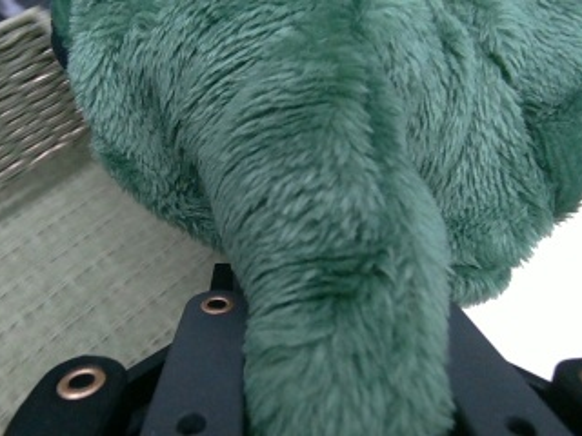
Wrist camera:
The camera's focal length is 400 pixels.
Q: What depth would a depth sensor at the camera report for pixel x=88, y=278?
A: It's about 28.1 cm away.
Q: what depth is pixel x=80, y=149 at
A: About 33.1 cm.
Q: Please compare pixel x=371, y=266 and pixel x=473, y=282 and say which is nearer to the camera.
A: Pixel x=371, y=266 is closer.
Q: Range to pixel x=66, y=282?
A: It's 27.9 cm away.
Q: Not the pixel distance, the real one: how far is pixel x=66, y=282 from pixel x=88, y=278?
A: Best guess: 1.6 cm.
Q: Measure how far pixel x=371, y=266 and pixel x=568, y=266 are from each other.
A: The distance is about 32.6 cm.
